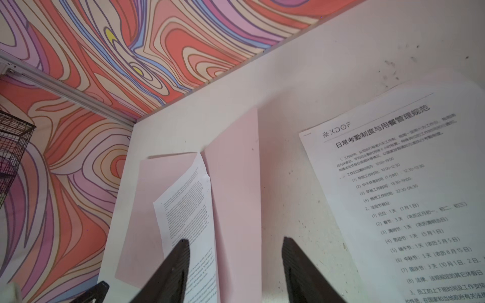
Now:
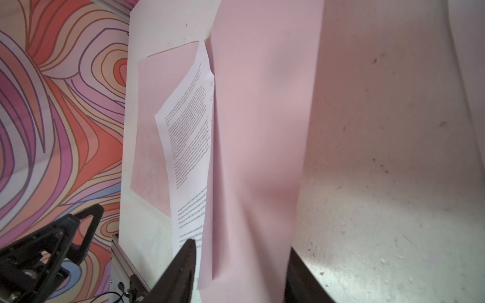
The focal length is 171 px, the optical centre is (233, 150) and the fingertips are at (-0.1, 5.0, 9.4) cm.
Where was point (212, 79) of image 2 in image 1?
[208, 179]
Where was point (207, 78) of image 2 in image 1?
[203, 177]
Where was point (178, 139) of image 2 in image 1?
[177, 220]
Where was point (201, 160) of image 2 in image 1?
[201, 234]
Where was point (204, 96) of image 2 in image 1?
[202, 188]
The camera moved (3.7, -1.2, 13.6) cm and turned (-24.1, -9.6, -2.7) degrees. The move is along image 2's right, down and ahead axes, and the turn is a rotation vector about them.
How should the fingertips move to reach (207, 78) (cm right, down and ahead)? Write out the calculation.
In image 1: (203, 177)
Lens distortion: small
With the camera's turn undone = (203, 177) rotated by (24.1, 9.6, 2.7) degrees = (232, 103)
Shift in x = 232 - 207 = 25 px
Pixels from centre = 232 - 233 = -1 px
Depth = (focal length * move right - pixels from centre * move ahead) / shift = (171 * 3.7 - (-1) * 13.6) / 25 = (632.7 - (-13.6)) / 25 = 646.3 / 25 = 25.9 cm
Right of the camera: about -4.0 cm
Down from the camera: about -10.3 cm
From the fingertips = (right, down, depth) - fingertips = (-4.0, -10.3, 25.9) - (-0.1, 5.0, 9.4) = (-3.9, -15.3, 16.5) cm
Between the fingers? no
